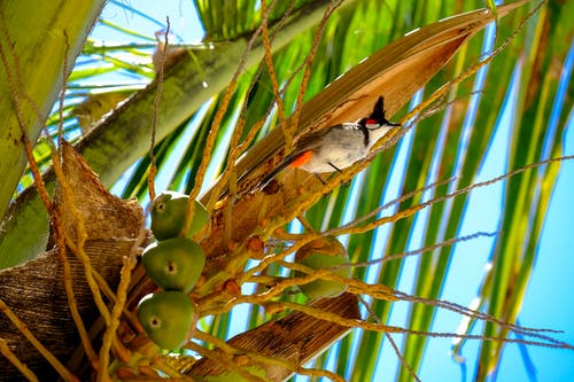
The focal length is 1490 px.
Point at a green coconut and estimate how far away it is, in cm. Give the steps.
Location: (173, 263)
Edges: (141, 260), (202, 266)
Size in the image = sqrt((202 - 141)**2 + (266 - 260)**2) = 61 px
True size ~ 6.3 cm
Distance from the camera = focal length * true size / size in the image = 1490 * 6.3 / 61 = 153.9 cm
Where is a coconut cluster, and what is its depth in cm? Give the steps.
Location: (172, 269)
Edges: (164, 348), (179, 193)
Size in the image = sqrt((179 - 164)**2 + (348 - 193)**2) = 156 px
True size ~ 15.9 cm
Distance from the camera = focal length * true size / size in the image = 1490 * 15.9 / 156 = 151.9 cm
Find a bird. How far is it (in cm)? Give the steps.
Location: (335, 145)
Edges: (258, 184), (397, 123)
Size in the image = sqrt((397 - 258)**2 + (184 - 123)**2) = 152 px
True size ~ 22.1 cm
Distance from the camera = focal length * true size / size in the image = 1490 * 22.1 / 152 = 216.6 cm
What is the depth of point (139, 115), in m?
2.278
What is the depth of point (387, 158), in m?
2.473
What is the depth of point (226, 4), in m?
2.504
